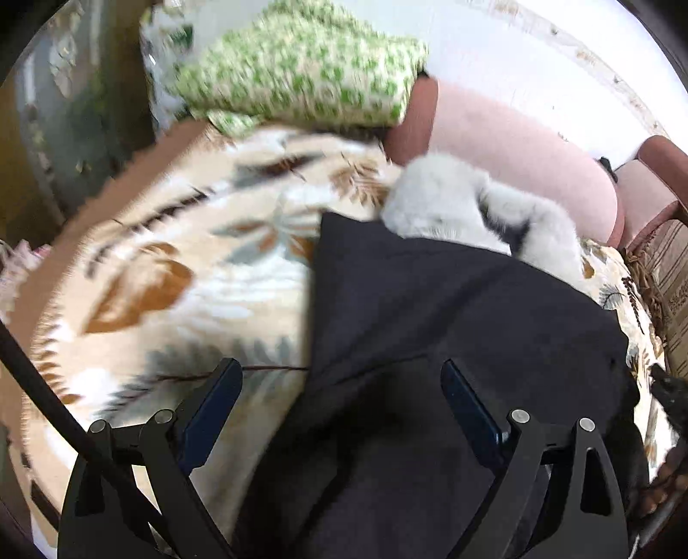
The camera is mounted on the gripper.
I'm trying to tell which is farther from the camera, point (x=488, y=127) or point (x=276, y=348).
Of point (x=488, y=127) and point (x=276, y=348), the one sitting further away is point (x=488, y=127).
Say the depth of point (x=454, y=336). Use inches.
From where the picture was taken, point (x=454, y=336) is about 6.5 inches away.
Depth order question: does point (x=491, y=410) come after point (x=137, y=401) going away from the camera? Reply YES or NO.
NO
